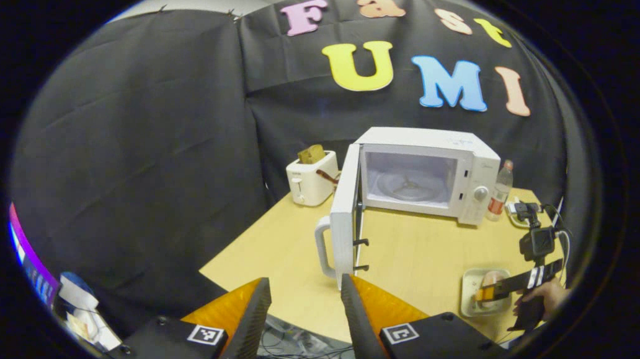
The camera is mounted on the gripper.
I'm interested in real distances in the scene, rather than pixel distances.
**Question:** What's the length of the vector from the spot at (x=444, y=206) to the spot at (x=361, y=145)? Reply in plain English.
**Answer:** They're about 13.7 in apart.

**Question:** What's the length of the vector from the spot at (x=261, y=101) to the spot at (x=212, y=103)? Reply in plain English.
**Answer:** They're about 12.7 in apart.

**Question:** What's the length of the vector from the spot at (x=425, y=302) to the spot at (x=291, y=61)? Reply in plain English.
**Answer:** They're about 51.8 in apart.

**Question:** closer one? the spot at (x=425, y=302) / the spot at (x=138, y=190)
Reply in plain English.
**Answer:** The spot at (x=425, y=302) is the nearer one.

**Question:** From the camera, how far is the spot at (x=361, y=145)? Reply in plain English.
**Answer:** I'd estimate 23.1 in.

